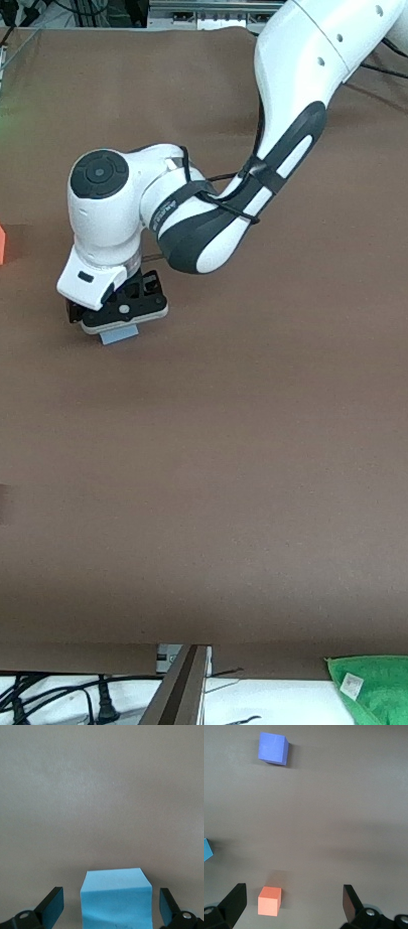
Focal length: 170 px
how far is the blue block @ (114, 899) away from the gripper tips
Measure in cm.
The Euclidean distance from the gripper fingertips to the blue block @ (114, 899) is 2.9 cm.
